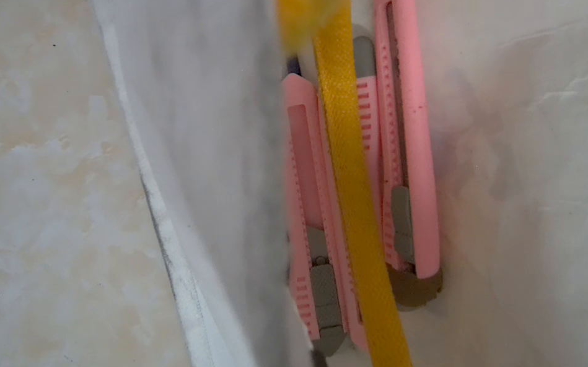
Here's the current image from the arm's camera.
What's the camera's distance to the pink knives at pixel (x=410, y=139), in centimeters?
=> 17.7 centimeters
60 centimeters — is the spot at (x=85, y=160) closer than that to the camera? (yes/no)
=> yes
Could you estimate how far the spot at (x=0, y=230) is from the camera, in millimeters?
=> 284 millimeters
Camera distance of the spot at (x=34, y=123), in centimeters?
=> 27.5 centimeters
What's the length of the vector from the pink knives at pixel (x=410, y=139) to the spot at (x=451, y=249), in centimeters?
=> 5.3 centimeters
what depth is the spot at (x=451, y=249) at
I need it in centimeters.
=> 19.4 centimeters
